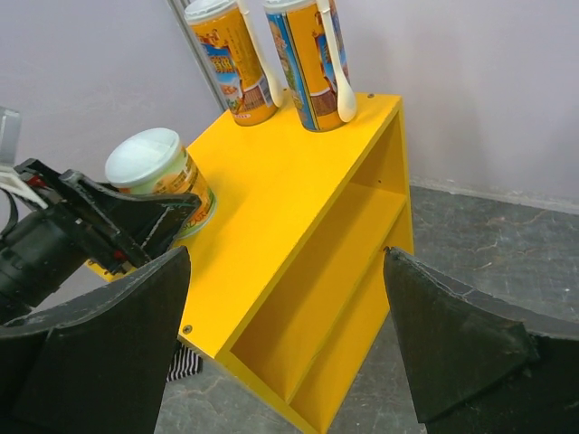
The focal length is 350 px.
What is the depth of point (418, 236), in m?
0.687
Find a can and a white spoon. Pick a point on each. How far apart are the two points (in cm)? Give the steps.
Can: pixel (215, 22), depth ≈ 36.9 cm
White spoon: pixel (346, 97), depth ≈ 36.7 cm
Offset in the image plane ≈ 15.9 cm
Depth offset = 36.9 - 36.7 = 0.2 cm
Straight-line distance = √(offset in the image plane² + depth offset²) = √(15.9² + 0.2²) = 15.9 cm
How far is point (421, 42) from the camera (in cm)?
55.1
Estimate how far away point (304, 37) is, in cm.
32.8
